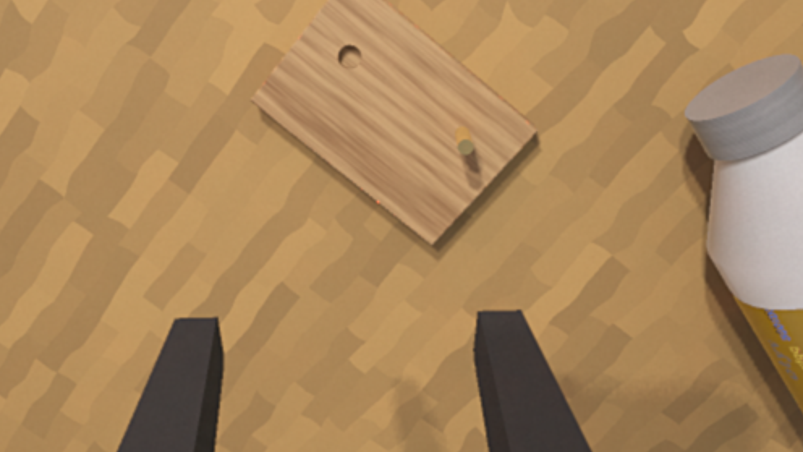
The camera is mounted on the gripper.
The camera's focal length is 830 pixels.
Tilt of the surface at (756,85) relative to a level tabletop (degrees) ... 90
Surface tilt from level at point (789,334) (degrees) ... 54
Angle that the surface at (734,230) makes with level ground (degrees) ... 69
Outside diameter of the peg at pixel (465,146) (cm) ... 0.4
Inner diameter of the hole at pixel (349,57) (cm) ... 0.7
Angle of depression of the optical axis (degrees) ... 71
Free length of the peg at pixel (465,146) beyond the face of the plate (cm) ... 1.6
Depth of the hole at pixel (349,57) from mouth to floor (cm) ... 0.4
